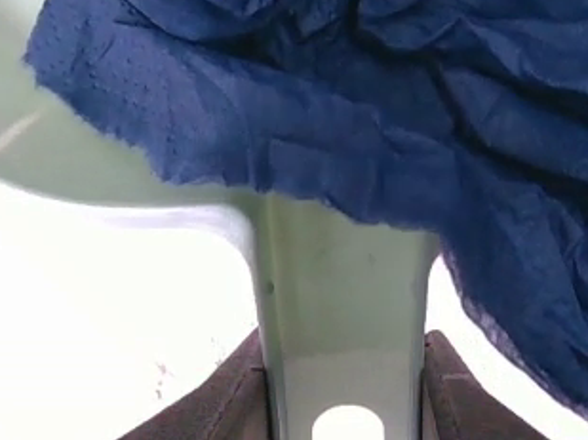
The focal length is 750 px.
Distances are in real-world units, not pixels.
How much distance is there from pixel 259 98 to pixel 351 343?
4.5cm

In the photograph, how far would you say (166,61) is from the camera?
9.4cm

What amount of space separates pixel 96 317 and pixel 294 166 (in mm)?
206

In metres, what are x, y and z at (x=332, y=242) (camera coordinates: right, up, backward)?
(0.006, -0.004, -0.114)

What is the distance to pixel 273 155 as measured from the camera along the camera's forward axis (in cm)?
9.5

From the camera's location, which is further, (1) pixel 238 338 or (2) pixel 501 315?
(1) pixel 238 338

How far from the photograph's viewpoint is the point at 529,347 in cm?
10.6

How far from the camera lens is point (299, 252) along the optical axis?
115 mm

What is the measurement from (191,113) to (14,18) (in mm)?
50

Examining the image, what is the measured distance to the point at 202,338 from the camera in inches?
10.73

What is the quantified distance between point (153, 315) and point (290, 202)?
17.6cm

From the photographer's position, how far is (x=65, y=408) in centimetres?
29.8

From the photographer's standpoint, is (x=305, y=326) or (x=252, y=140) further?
(x=305, y=326)

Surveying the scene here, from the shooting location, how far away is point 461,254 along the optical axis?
10.5 centimetres

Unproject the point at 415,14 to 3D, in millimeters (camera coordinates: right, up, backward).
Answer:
(17, 28, -101)

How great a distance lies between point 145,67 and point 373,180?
0.032 meters

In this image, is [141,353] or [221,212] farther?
[141,353]

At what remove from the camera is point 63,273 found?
0.284 metres

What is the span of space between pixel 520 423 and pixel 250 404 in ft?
0.124

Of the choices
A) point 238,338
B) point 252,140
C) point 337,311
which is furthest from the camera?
point 238,338

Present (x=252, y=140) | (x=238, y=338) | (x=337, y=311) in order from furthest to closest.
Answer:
(x=238, y=338), (x=337, y=311), (x=252, y=140)

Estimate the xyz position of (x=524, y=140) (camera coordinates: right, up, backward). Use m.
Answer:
(0.032, 0.011, -0.101)

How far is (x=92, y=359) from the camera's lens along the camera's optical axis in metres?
0.289
